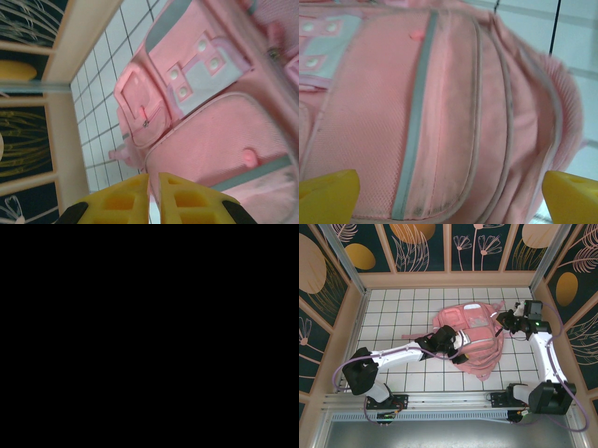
The lateral shift required before the jaws line up with the bag located at (453,102) is three millimetres to the right.
In the eye-in-hand camera, the up/down gap between the gripper's aim and the bag located at (453,102) is eleven millimetres up.
Projected onto the approach axis, the distance from the fingertips to the bag located at (453,102) comes to seventy-three millimetres.
